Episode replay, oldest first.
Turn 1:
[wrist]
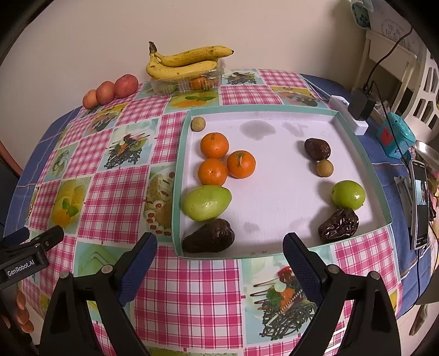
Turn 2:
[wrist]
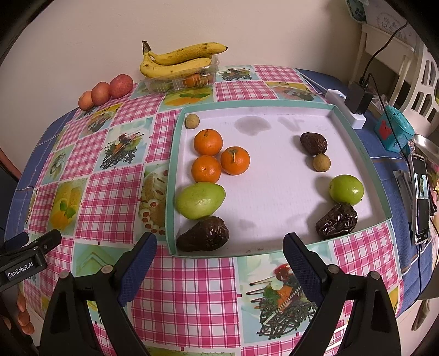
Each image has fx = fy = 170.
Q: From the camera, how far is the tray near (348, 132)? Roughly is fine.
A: About 22 cm.
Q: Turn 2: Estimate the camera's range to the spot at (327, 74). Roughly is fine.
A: About 41 cm.
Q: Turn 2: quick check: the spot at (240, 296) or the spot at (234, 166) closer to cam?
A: That would be the spot at (240, 296).
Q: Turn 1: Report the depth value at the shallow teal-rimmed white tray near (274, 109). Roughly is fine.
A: Maybe 26 cm.
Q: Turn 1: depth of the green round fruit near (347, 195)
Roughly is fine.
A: Depth: 16 cm.
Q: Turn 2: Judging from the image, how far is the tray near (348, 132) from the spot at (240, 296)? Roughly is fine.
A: Approximately 31 cm.
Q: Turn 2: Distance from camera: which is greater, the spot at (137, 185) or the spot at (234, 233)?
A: The spot at (137, 185) is the more distant one.
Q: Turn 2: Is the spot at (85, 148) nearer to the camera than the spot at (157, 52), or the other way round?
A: The nearer one is the spot at (85, 148).
